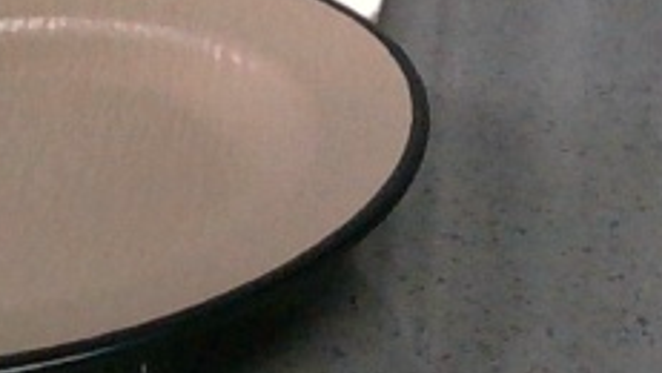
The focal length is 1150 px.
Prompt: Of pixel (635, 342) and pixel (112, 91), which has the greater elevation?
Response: Pixel (112, 91).

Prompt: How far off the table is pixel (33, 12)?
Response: Approx. 3.9 centimetres.

